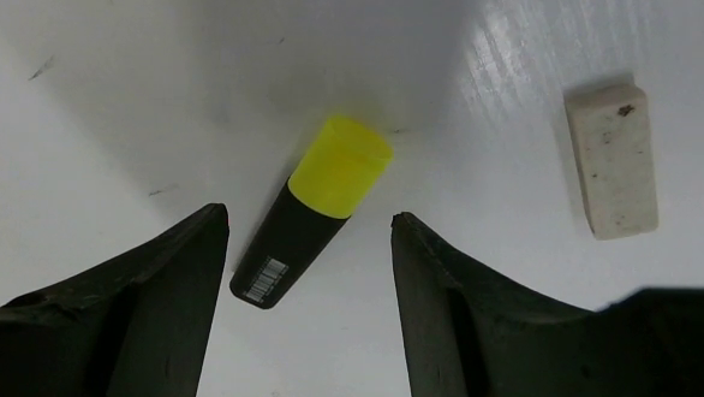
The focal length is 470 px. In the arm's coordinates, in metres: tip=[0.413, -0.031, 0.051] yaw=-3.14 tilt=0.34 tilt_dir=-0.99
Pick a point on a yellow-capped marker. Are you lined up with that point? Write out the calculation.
Yellow-capped marker: at (341, 166)
Spot straight below the gripper: (321, 180)
Offset right in the picture ~ 0.007 m
Offset up in the picture ~ 0.006 m
Picture right, in the arm's axes = (cos(yaw), sin(yaw)) = (cos(-3.14), sin(-3.14)) = (-1.000, -0.002)
Picture up, in the arm's axes = (-sin(yaw), cos(yaw)) = (0.002, -1.000)
Move = offset right * picture right + offset up * picture up = 0.007 * (-1.000, -0.002) + 0.006 * (0.002, -1.000) = (-0.007, -0.006) m
Goal = tip + move = (0.413, -0.031) + (-0.007, -0.006) = (0.406, -0.037) m
Distance to move = sqrt((-0.007)**2 + (-0.006)**2) = 0.009 m
Lined up (within 0.02 m)? 0.009 < 0.02, so yes
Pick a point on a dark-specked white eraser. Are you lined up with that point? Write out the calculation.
Dark-specked white eraser: at (608, 118)
Spot straight below the gripper: (321, 180)
Offset right in the picture ~ 0.088 m
Offset up in the picture ~ 0.030 m
Picture right, in the arm's axes = (cos(yaw), sin(yaw)) = (cos(-3.14), sin(-3.14)) = (-1.000, -0.002)
Picture up, in the arm's axes = (-sin(yaw), cos(yaw)) = (0.002, -1.000)
Move = offset right * picture right + offset up * picture up = 0.088 * (-1.000, -0.002) + 0.030 * (0.002, -1.000) = (-0.088, -0.030) m
Goal = tip + move = (0.413, -0.031) + (-0.088, -0.030) = (0.325, -0.061) m
Distance to move = sqrt((-0.088)**2 + (-0.030)**2) = 0.093 m
Lined up (within 0.02 m)? 0.093 >= 0.02, so no
